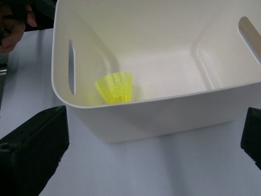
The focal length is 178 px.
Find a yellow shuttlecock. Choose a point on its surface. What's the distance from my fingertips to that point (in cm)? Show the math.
Where the fingertips would meet: pixel (150, 108), depth ~ 11.2 cm
Yellow shuttlecock: pixel (115, 86), depth ~ 27.3 cm
Ahead = object depth - fingertip depth = 27.3 - 11.2 = 16.1 cm
Right of the fingertips ~ -4.2 cm
Down from the fingertips ~ -2.3 cm
Straight-line distance = sqrt(ahead**2 + right**2 + down**2) = sqrt(16.1**2 + (-4.2)**2 + (-2.3)**2) = 16.8 cm
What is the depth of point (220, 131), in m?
0.290
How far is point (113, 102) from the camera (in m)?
0.271
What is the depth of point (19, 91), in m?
0.326
